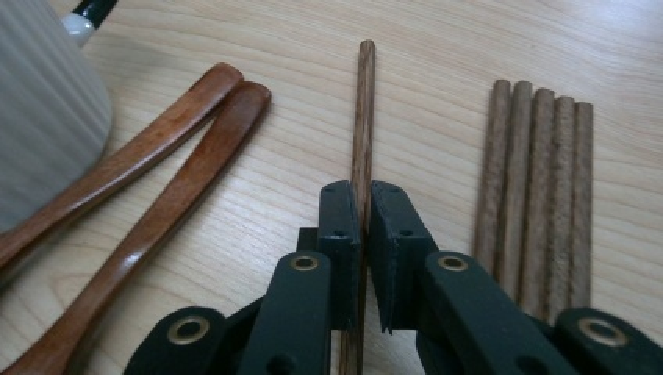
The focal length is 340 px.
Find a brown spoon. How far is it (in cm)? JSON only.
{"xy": [191, 111], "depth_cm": 13.2}
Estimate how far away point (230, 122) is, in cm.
12.9
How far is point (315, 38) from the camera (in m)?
0.164
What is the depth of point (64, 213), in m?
0.106
